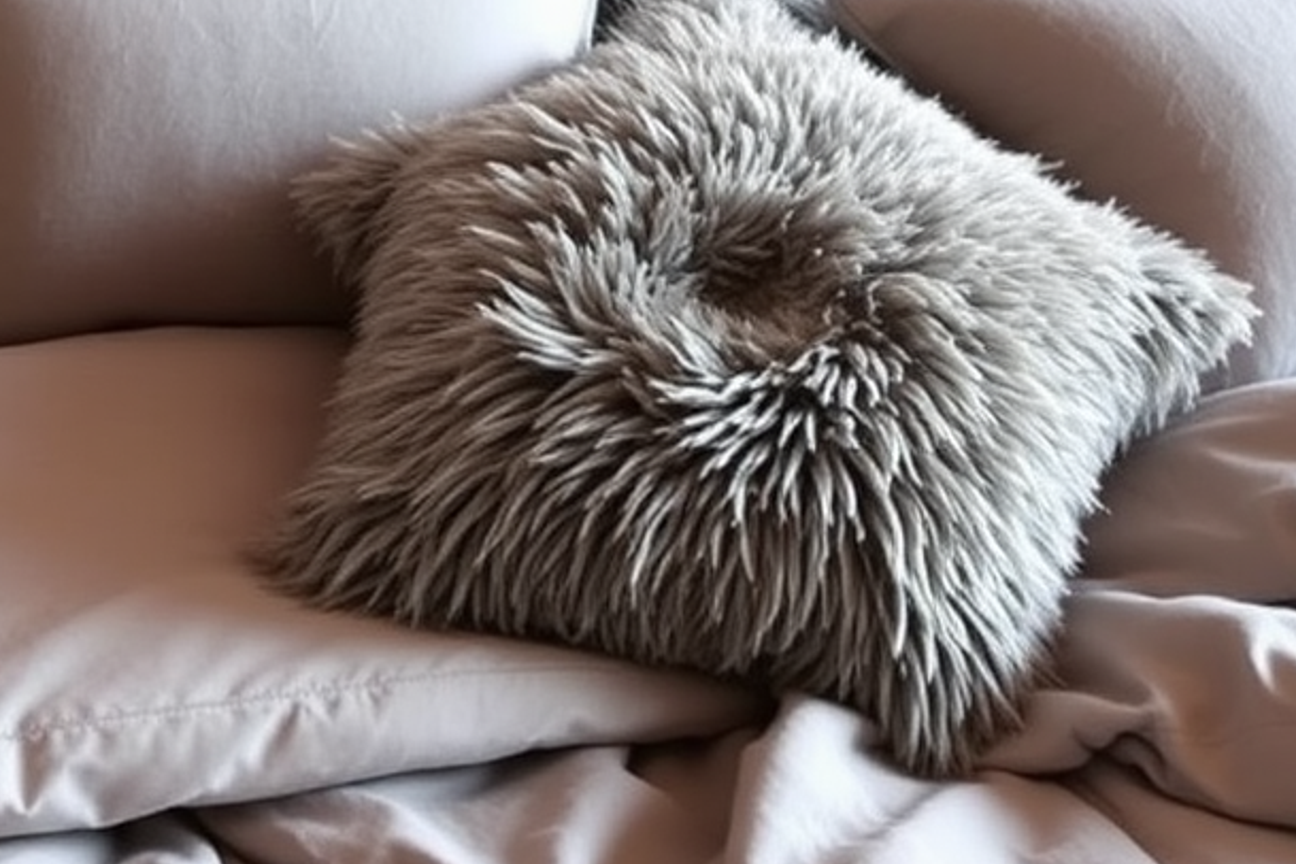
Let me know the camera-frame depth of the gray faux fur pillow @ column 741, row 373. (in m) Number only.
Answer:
2.686
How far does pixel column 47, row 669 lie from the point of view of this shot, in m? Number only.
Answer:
2.612
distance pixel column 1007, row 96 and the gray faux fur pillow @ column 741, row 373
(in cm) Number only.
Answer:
38.5
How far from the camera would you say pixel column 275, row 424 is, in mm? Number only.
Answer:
2827
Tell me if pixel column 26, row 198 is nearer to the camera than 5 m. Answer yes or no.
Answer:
yes
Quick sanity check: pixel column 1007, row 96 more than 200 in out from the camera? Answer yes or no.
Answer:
no
